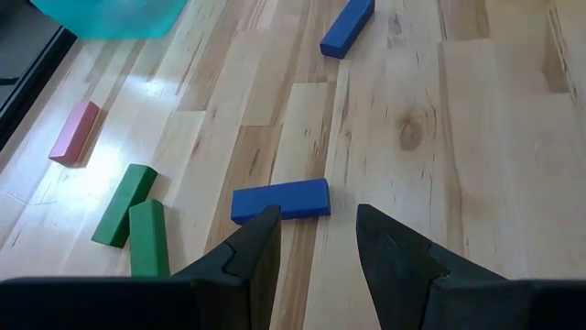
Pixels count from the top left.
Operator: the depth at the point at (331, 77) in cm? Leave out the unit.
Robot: 28.4
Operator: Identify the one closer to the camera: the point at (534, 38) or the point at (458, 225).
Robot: point at (458, 225)
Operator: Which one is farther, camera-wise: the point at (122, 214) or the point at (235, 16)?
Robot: point at (235, 16)
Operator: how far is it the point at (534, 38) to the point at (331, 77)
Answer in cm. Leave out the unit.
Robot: 17.2
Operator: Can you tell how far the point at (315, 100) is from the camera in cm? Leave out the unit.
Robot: 27.6
